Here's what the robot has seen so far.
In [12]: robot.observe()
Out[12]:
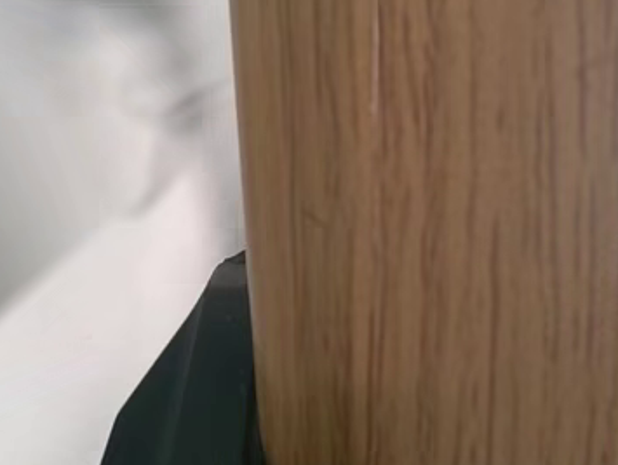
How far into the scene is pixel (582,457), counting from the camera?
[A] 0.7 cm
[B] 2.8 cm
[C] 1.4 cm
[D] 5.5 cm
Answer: D
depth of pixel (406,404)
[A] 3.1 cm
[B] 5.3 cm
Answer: B
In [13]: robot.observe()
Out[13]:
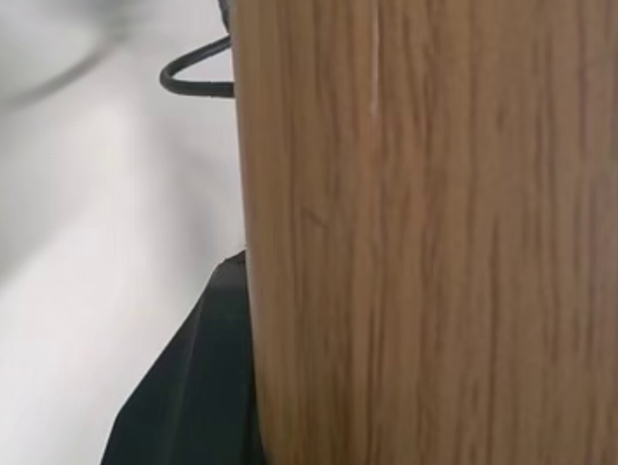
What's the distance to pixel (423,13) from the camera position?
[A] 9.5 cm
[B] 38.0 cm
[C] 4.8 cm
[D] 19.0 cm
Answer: C
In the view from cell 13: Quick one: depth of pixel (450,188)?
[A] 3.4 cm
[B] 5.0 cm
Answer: B
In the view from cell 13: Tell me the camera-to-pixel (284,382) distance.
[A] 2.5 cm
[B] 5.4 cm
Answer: B
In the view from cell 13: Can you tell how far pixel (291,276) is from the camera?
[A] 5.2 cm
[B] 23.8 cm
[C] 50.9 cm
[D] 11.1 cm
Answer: A
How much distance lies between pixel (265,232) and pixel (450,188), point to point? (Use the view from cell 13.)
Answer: 1.4 cm
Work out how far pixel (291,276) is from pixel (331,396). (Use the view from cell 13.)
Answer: 1.0 cm
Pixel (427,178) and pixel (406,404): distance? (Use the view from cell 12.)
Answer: 1.7 cm
